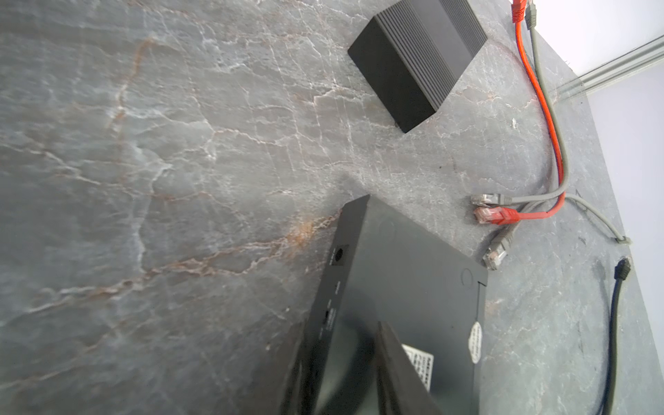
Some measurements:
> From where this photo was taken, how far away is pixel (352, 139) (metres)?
0.146 m
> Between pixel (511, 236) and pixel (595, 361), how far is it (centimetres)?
21.1 cm
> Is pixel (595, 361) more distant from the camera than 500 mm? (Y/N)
N
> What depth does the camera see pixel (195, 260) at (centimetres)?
9.3 cm
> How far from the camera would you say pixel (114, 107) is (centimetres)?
8.9 cm
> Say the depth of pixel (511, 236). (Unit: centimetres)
20.4 cm
